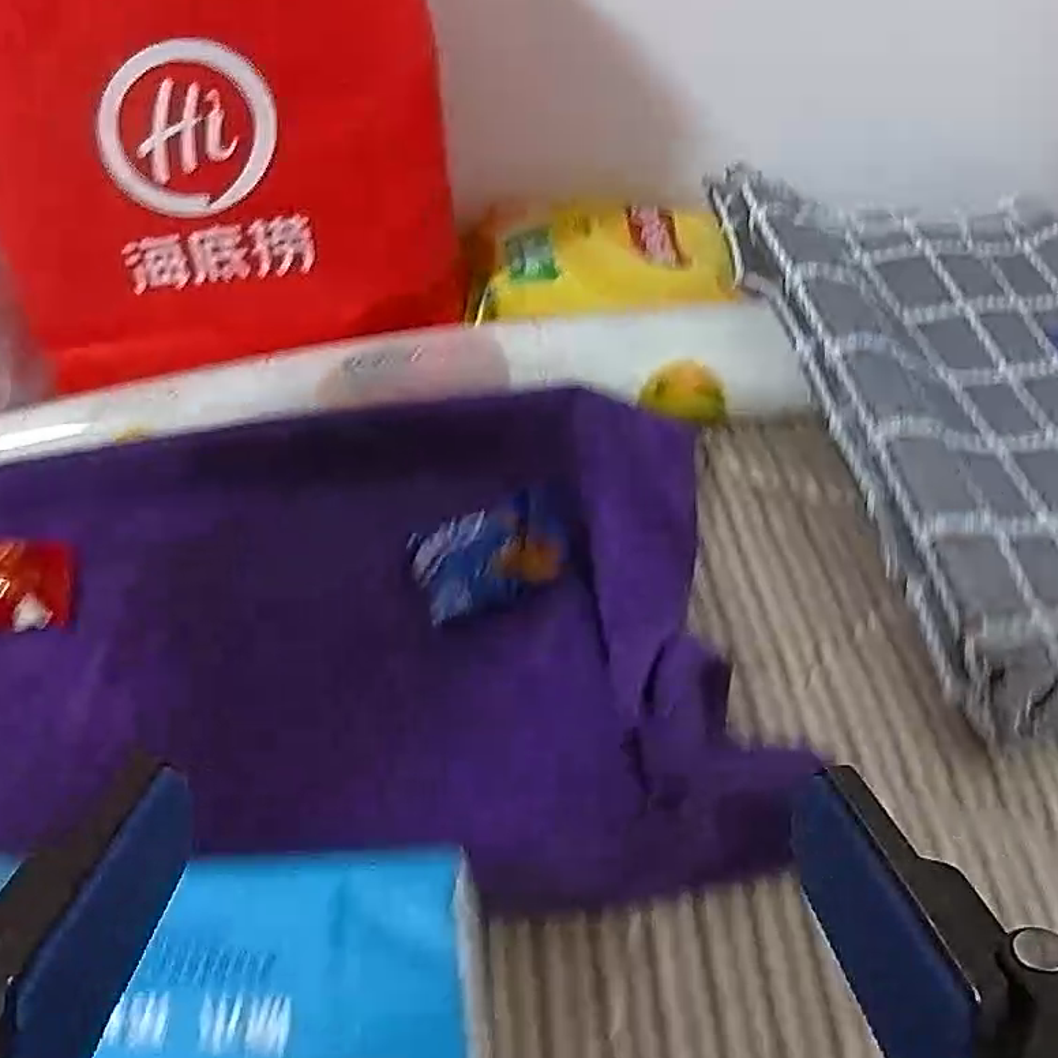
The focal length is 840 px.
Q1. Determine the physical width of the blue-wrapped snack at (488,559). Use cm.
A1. 3.7

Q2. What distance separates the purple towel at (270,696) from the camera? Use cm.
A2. 28.5

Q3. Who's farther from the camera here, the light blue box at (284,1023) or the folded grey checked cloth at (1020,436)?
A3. folded grey checked cloth

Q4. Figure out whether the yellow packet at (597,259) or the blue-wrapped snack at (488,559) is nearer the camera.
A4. blue-wrapped snack

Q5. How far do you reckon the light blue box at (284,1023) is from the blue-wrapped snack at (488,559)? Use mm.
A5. 184

